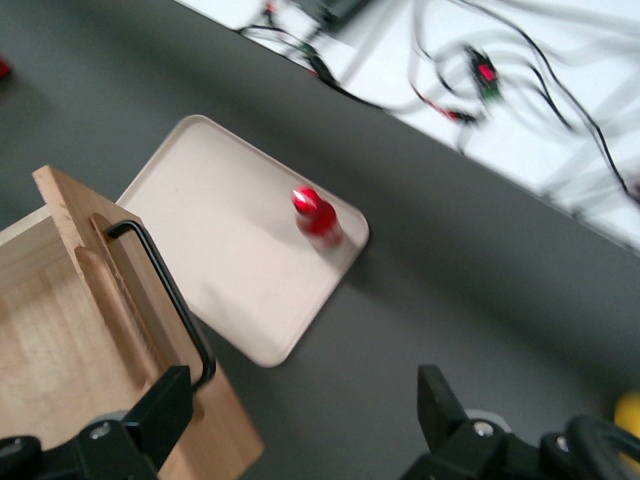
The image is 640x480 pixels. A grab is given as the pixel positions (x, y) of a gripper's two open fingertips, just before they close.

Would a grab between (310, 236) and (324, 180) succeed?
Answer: Yes

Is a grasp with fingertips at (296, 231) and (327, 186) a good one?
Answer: Yes

